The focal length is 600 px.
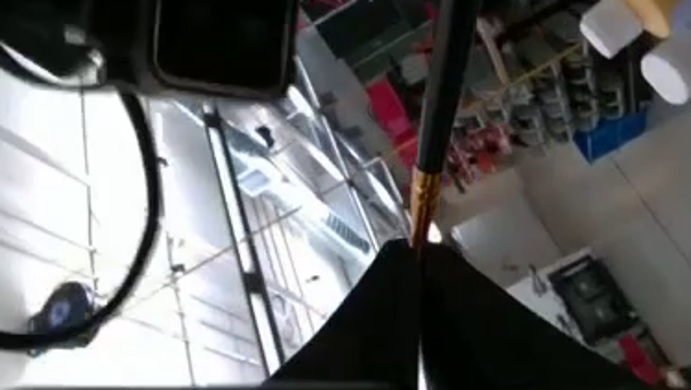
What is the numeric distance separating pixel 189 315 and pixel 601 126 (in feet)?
8.416

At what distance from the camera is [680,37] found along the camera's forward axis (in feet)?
0.850

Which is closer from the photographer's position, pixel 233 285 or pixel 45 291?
pixel 45 291

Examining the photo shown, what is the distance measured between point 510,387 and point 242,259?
11.415 ft

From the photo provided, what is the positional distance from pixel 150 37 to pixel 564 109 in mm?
3286

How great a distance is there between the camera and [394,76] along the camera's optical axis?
9.984 feet

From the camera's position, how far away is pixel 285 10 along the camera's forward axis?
7.64 inches

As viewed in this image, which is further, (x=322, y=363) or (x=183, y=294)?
(x=183, y=294)

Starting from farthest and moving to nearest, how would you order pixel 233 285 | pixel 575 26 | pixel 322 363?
pixel 233 285, pixel 575 26, pixel 322 363

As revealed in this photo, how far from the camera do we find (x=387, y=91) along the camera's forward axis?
9.856 feet

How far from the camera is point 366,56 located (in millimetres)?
4599

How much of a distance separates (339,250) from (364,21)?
1.780 meters

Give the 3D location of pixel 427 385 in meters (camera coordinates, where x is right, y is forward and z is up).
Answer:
(0.012, 0.091, -0.029)

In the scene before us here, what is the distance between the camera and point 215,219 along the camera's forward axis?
11.947ft

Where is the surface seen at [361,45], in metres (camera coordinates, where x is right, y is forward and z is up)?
(0.123, 4.598, 1.162)

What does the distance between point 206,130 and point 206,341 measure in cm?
149.8

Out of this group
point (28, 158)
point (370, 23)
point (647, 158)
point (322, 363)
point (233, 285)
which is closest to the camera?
point (322, 363)

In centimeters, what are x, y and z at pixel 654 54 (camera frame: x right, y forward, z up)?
(14.0, 26.3, 6.4)

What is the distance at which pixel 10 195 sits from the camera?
9.383 feet

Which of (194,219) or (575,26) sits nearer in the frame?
(575,26)

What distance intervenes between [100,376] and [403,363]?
283.0cm

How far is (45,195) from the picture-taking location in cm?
302.2

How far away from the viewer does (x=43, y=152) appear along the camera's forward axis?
307.2 centimetres
